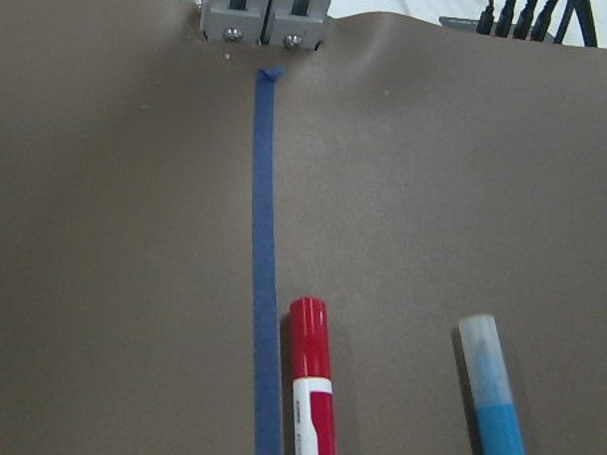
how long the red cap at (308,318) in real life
Lengthwise, the red cap at (308,318) comes in at around 3.1 centimeters.
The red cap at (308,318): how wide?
Width-wise, the red cap at (308,318) comes in at 1.5 centimeters.
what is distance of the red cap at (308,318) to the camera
The distance from the camera to the red cap at (308,318) is 25.5 centimeters.
